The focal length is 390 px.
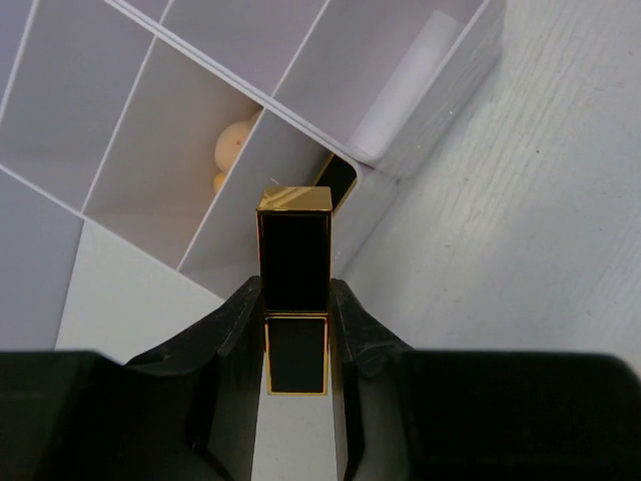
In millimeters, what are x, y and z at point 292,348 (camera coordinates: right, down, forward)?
(-7, 38, 143)

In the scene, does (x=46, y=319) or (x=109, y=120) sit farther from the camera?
(x=46, y=319)

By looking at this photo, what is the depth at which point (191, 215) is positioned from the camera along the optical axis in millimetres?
241

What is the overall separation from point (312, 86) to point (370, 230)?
0.096m

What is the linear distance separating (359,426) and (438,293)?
18.3cm

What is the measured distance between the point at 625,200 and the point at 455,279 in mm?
89

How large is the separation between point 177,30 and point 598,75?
20.0 cm

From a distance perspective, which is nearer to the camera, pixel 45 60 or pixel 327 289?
pixel 327 289

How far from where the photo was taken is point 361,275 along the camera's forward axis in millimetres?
250

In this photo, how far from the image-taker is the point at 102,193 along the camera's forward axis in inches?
7.61

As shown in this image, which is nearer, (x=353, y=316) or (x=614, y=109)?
(x=353, y=316)

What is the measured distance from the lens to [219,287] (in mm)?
204

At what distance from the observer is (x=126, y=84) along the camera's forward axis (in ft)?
0.695

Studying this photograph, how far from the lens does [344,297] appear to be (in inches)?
4.79

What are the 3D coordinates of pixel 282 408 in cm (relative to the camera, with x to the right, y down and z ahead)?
(-2.2, 11.7, 28.0)

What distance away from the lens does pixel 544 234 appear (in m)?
0.204

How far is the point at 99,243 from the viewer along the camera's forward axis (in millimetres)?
360

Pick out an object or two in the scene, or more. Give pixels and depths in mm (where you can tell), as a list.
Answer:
- lipstick [294,246]: 130 mm
- sponge [232,150]
